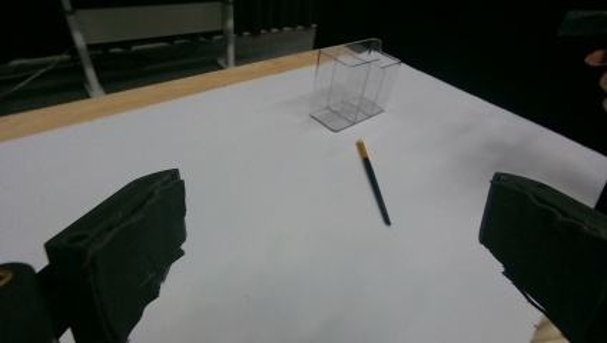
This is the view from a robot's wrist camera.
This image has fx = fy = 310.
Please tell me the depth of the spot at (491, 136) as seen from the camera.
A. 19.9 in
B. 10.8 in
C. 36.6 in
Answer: A. 19.9 in
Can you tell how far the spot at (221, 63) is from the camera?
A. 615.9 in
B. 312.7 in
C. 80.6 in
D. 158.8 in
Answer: C. 80.6 in
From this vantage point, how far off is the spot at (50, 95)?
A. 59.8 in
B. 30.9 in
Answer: A. 59.8 in
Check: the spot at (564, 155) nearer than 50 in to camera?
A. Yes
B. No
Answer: A. Yes
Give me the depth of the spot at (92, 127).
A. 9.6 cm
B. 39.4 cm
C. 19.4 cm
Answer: B. 39.4 cm
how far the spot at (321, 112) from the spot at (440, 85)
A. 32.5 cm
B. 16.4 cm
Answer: A. 32.5 cm
